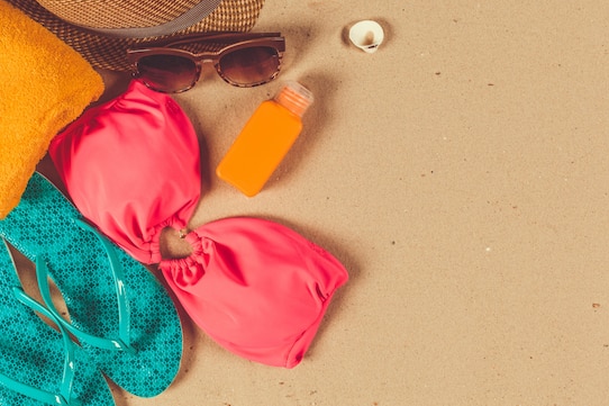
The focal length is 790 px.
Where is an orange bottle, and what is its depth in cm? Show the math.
Pixel: (265, 140)
Edges: (233, 185), (302, 86)
Apparent size = sqrt((302 - 233)^2 + (185 - 86)^2) = 121 px
Physical size: about 11.2 cm
Depth = focal length * physical size / apparent size = 790 * 11.2 / 121 = 73.1 cm
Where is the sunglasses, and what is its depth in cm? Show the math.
Pixel: (217, 51)
Edges: (133, 66), (282, 53)
Apparent size = sqrt((282 - 133)^2 + (66 - 53)^2) = 150 px
Physical size: about 13.6 cm
Depth = focal length * physical size / apparent size = 790 * 13.6 / 150 = 71.6 cm
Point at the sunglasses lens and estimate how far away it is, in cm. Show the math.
Pixel: (167, 72)
Edges: (137, 69), (197, 77)
Apparent size = sqrt((197 - 137)^2 + (77 - 69)^2) = 61 px
Physical size: about 5.4 cm
Depth = focal length * physical size / apparent size = 790 * 5.4 / 61 = 69.9 cm
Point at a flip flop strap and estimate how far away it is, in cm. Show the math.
Pixel: (119, 296)
Edges: (75, 220), (129, 352)
Apparent size = sqrt((129 - 75)^2 + (352 - 220)^2) = 143 px
Physical size: about 13.2 cm
Depth = focal length * physical size / apparent size = 790 * 13.2 / 143 = 72.9 cm
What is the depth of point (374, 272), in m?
0.763
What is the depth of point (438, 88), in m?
0.757
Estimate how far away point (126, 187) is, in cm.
71.1
